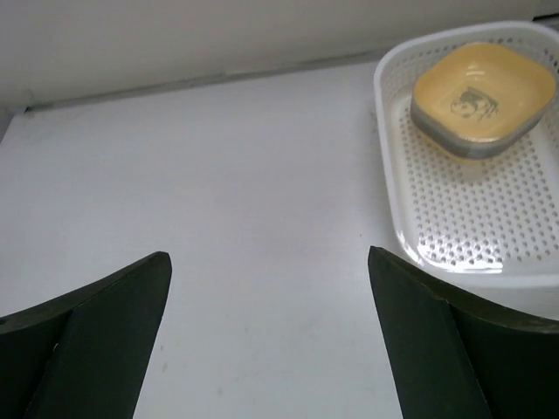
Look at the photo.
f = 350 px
Give me the direct distance from the glossy rounded-square plates at [484, 92] to the plastic bin at [489, 209]. Reply in plain English. Answer: About 15.9 cm.
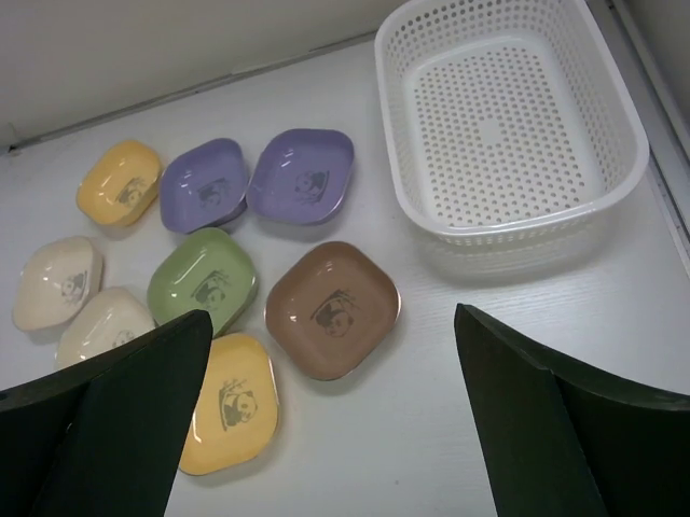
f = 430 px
Give me the direct distance from point [576, 94] to point [599, 140]. Reply in plain English. Answer: About 7.6 cm.
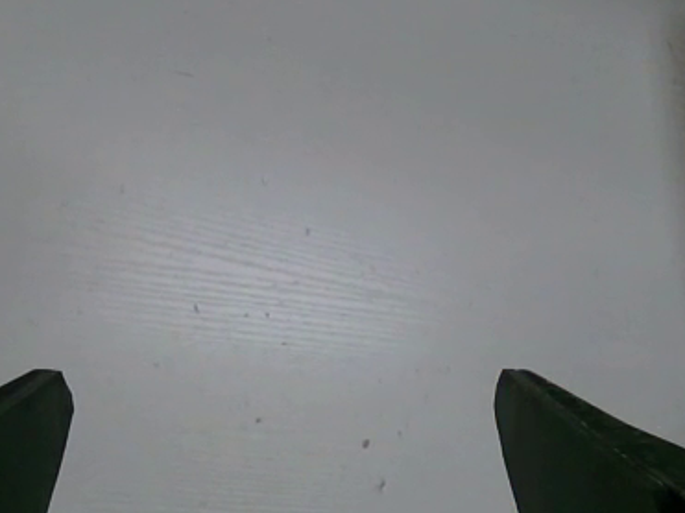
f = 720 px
Give me the direct distance from point [595, 453] to the tabletop at [266, 130]. Reply in plain English. Answer: About 38.2 cm.
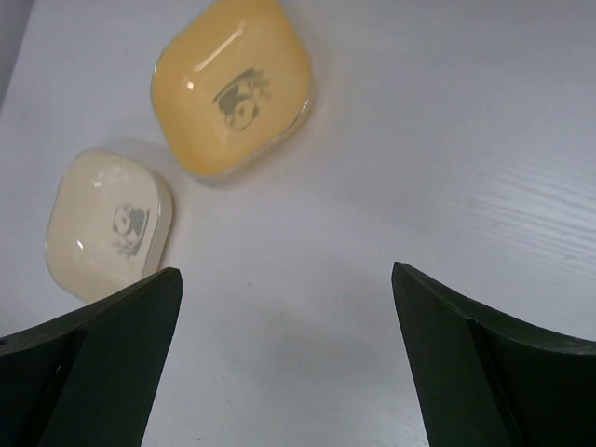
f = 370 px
Give me the direct distance from point [66, 325] to point [311, 426]. Reply in plain English. Answer: About 24.3 cm.
